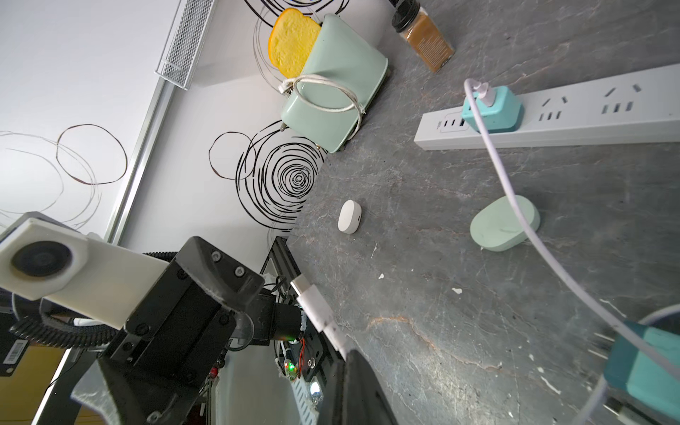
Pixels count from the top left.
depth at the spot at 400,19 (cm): 39
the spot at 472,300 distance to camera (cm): 26
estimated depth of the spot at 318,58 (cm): 52
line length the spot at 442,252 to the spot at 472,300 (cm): 6
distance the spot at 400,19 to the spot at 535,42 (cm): 19
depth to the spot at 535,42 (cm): 32
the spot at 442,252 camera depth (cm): 31
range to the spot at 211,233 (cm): 70
